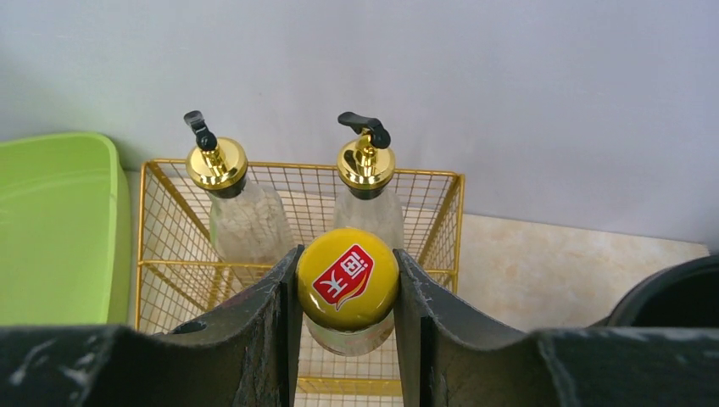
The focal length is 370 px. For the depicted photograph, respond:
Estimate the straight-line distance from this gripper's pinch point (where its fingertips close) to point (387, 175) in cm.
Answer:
8.1

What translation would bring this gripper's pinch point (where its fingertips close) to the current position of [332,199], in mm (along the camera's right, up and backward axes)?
(-36, 30, -392)

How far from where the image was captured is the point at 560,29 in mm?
292

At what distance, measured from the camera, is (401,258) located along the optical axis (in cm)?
12.9

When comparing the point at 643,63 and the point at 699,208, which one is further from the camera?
the point at 699,208

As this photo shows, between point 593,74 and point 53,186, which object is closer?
point 593,74

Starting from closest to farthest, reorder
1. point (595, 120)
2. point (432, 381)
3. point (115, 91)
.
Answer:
1. point (432, 381)
2. point (595, 120)
3. point (115, 91)

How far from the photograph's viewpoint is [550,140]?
40.0 centimetres

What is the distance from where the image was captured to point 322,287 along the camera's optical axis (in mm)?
108

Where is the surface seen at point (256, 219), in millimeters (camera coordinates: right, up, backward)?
(-76, -10, -268)

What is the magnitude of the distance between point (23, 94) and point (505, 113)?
582 mm

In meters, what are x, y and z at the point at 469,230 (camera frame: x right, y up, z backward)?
(0.157, -0.035, -0.526)

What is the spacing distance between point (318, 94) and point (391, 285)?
1.050 feet

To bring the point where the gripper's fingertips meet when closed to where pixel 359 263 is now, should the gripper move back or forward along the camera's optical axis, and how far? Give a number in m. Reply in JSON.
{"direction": "back", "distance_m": 0.038}

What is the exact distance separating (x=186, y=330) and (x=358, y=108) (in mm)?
358

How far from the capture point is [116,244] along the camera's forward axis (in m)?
0.431

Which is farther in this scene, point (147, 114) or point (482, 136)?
point (147, 114)

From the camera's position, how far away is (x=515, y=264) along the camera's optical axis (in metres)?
0.500

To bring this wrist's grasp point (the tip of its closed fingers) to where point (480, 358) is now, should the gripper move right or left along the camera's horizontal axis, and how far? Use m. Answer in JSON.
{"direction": "right", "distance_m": 0.019}

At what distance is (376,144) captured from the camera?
0.188 m

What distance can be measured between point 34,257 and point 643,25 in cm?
73.2

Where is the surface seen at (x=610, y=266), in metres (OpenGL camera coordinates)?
(0.344, -0.083, -0.499)

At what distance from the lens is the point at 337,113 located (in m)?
0.412

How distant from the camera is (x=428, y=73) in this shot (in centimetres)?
34.8

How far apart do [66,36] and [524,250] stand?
595 mm

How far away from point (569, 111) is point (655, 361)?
1.284 feet

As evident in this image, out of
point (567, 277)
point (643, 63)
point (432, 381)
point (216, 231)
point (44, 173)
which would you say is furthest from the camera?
point (44, 173)
